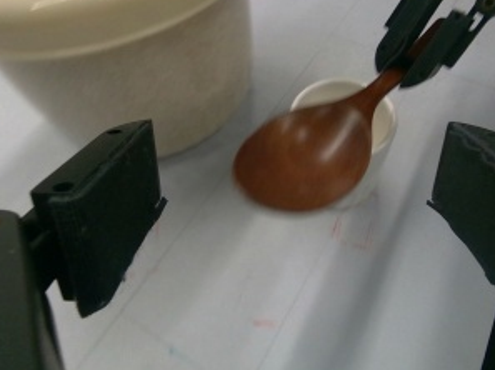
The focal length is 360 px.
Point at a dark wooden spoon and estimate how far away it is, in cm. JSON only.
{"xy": [300, 162], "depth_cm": 14.7}
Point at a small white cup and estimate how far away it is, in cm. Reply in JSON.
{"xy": [325, 90], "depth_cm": 23.3}
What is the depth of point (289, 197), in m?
0.148
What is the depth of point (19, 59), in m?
0.167
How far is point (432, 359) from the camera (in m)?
0.207
